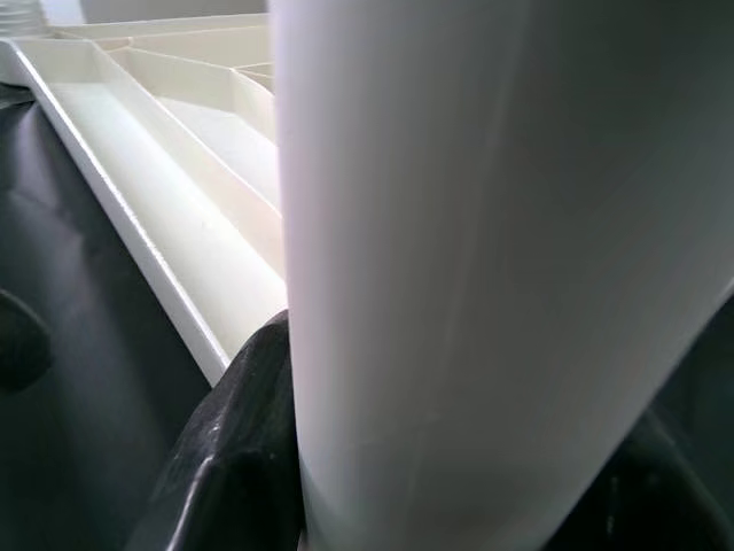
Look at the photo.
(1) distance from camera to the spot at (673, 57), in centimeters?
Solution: Approximately 3.9 cm.
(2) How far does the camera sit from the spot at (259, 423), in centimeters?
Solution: It's about 5.8 cm away.
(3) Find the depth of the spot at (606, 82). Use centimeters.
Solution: Somewhere near 4.0 cm.
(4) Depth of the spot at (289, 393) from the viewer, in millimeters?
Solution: I'd say 63 mm.
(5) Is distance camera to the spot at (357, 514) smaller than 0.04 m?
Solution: No
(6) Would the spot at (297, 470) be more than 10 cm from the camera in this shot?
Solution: No
